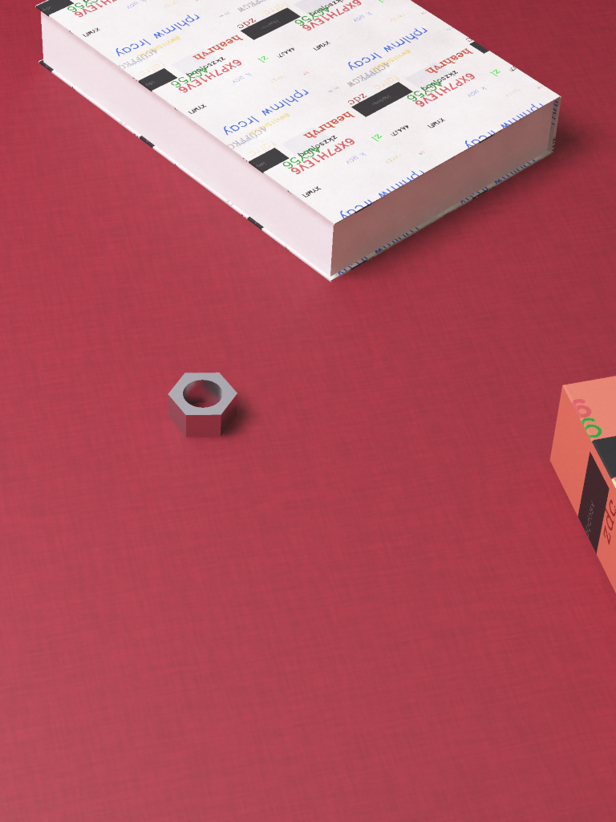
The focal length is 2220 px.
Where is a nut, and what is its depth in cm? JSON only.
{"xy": [205, 392], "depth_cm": 95.7}
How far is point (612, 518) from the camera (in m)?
0.88
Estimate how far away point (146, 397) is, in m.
0.96
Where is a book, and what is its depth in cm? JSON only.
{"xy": [309, 110], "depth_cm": 105.4}
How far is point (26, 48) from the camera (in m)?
1.14
